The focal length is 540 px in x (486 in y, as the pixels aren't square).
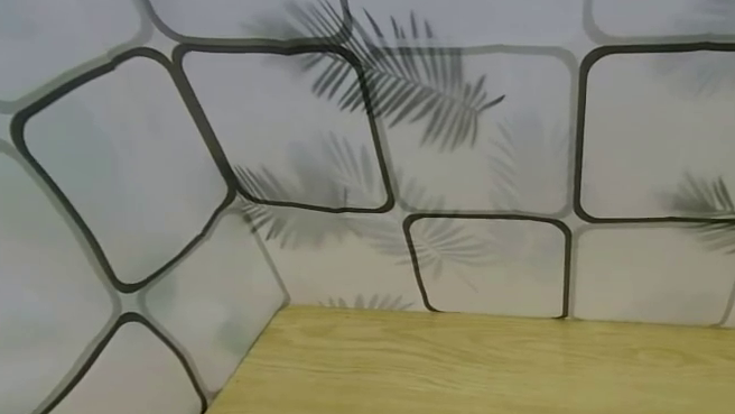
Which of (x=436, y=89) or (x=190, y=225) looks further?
(x=190, y=225)

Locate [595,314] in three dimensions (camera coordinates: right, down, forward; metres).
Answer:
(0.283, 0.147, 0.630)

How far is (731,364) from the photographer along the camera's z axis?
53.0cm

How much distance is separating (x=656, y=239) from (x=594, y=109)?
179 mm

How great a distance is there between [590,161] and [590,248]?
120 mm

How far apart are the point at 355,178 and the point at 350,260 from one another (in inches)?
5.62

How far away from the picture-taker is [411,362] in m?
0.641

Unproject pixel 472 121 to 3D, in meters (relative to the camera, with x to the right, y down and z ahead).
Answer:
(0.099, -0.091, 0.522)

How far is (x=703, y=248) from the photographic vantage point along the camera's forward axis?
1.691 ft

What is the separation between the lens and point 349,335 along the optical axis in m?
0.710

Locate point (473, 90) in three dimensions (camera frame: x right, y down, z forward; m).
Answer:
(0.096, -0.118, 0.501)

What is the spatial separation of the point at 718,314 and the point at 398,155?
43.2cm

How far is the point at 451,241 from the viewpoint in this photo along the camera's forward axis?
624 millimetres

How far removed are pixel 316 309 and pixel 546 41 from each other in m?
0.502

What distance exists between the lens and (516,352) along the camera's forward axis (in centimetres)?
62.4

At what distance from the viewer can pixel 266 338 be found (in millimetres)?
736

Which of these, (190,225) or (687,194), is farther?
(190,225)

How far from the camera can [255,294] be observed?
0.728 m

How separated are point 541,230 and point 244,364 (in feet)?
1.336

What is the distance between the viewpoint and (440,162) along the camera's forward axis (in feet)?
1.835
